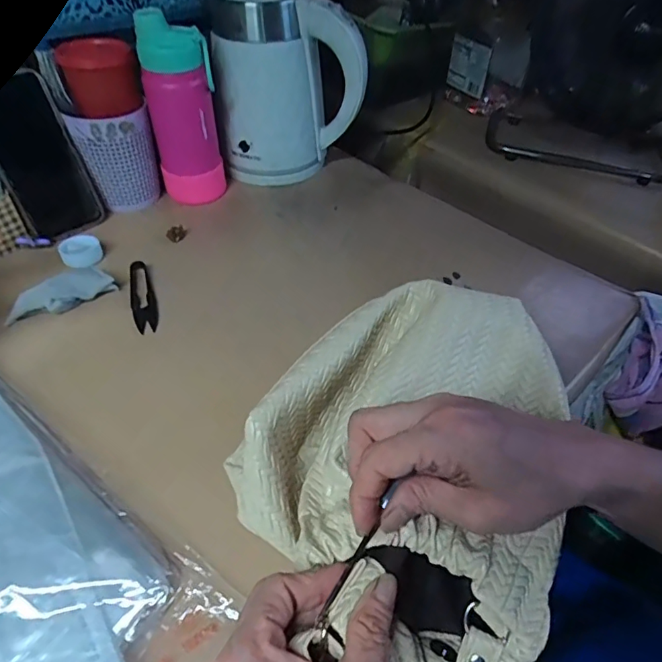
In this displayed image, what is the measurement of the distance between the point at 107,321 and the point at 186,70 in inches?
11.24

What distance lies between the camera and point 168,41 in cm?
52.8

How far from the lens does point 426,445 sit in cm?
23.5

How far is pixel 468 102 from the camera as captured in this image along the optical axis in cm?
90.7

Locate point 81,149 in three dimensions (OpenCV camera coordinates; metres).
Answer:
(-0.283, -0.206, 0.567)

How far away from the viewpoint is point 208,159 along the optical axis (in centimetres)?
61.0

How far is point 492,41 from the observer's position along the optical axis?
839mm

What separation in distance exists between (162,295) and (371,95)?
1.904 feet

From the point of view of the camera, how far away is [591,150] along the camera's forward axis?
2.544 ft

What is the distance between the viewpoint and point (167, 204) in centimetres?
64.6

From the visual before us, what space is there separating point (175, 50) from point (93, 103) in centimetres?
11.4

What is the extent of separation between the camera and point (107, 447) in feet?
1.294

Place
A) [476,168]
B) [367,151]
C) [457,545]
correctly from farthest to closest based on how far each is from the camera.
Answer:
[367,151] → [476,168] → [457,545]

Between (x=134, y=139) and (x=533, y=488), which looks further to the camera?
(x=134, y=139)

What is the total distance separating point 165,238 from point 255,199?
5.19 inches

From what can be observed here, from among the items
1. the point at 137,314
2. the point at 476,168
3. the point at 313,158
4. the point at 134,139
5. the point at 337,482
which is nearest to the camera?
the point at 337,482

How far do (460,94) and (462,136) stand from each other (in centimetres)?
11.8

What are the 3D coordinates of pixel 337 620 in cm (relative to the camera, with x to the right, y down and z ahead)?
(0.3, 13.8, 23.5)

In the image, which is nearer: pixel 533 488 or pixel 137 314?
pixel 533 488

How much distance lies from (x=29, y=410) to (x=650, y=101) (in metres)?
0.890

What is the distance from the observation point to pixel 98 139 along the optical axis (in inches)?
21.96

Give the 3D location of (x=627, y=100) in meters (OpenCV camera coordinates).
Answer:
(0.449, -0.349, 0.731)

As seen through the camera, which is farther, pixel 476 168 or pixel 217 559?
pixel 476 168
